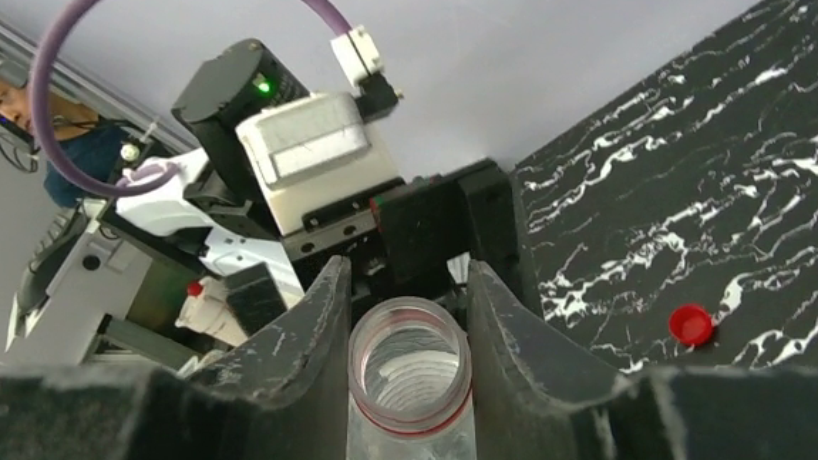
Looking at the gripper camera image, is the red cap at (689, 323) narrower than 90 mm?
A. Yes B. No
A
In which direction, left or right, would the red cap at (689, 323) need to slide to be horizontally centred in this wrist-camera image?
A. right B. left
B
